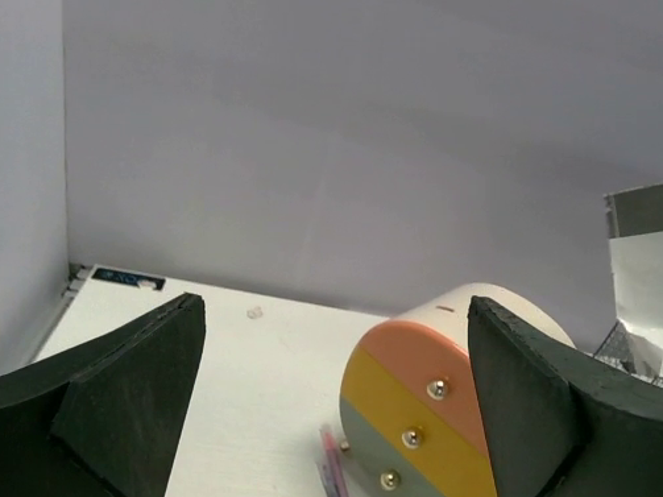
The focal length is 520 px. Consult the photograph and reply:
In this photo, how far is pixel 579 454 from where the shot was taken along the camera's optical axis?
0.243 feet

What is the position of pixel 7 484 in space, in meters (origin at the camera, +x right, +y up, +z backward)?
(-0.042, -0.030, -0.068)

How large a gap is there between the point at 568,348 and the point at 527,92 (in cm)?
73.1

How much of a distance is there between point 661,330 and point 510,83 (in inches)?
16.75

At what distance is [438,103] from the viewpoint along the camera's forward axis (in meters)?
0.749

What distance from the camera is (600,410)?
0.068m

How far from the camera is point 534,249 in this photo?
0.886 metres

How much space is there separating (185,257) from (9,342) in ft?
0.911

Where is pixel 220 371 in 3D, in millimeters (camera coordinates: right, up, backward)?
(-156, -173, -737)

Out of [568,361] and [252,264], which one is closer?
[568,361]

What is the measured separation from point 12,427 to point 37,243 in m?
0.765

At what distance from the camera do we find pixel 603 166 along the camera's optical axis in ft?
2.641

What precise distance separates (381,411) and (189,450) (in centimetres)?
23.8

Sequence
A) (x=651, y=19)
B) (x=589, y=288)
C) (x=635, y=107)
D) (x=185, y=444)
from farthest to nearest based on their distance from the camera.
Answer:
(x=589, y=288), (x=635, y=107), (x=651, y=19), (x=185, y=444)

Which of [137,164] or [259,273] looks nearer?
[137,164]

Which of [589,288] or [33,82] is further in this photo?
[589,288]

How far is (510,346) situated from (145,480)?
8.2 cm

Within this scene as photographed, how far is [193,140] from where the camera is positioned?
0.770 m

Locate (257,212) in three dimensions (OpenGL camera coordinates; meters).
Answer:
(-0.117, 0.057, -0.836)

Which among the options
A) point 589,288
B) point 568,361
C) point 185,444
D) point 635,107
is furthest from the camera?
point 589,288

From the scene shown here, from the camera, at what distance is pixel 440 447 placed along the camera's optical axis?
1.728 ft

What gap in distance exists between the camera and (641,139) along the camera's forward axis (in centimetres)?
78.1

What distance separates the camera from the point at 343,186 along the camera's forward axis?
0.815 meters
